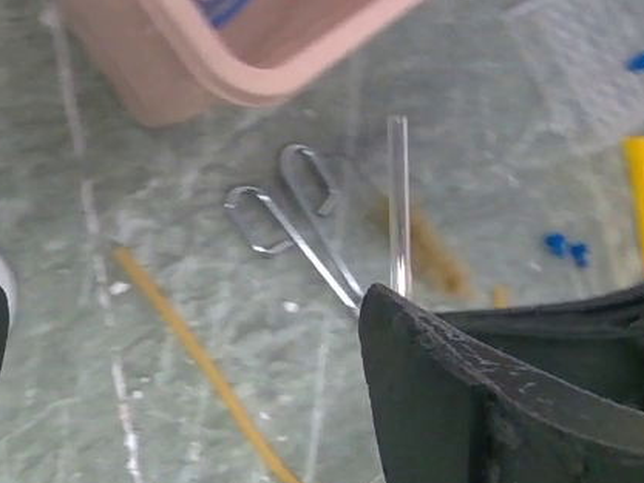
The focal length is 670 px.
<question>Determine the distance from the surface at (377, 185) to the surface at (42, 281).
a. 5 in
b. 9 in</question>
<answer>b</answer>
<question>Say the depth of the surface at (22, 364).
a. 13 in
b. 20 in</question>
<answer>a</answer>
<question>In three-dimensional space, how far apart are the surface at (56, 449) and the surface at (555, 105)?
a. 12 in
b. 19 in
c. 8 in</question>
<answer>b</answer>
<question>From where the camera sits, does the surface at (252, 99) lie nearer than the surface at (570, 141)?
a. Yes
b. No</question>
<answer>a</answer>
<question>Please compute the straight-line distance between the surface at (22, 364) and the surface at (570, 141).
a. 58 in
b. 102 in
c. 33 in
d. 19 in</question>
<answer>d</answer>
